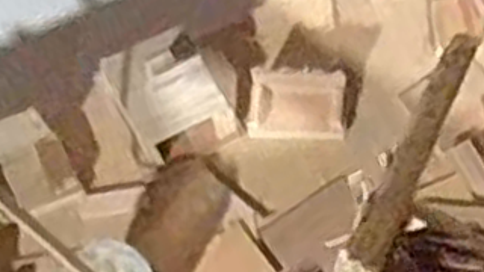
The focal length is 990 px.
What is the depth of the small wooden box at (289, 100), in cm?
79.0
